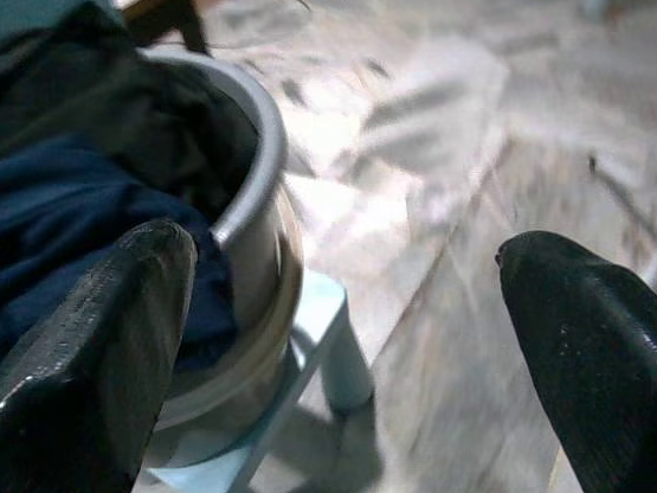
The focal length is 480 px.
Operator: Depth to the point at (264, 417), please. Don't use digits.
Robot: forty-nine centimetres
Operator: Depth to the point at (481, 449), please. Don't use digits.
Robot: seventy-two centimetres
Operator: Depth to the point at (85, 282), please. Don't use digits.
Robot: seven centimetres
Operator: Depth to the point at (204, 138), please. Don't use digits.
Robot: thirty-one centimetres
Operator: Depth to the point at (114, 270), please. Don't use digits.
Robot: seven centimetres
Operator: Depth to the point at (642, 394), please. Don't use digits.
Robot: six centimetres
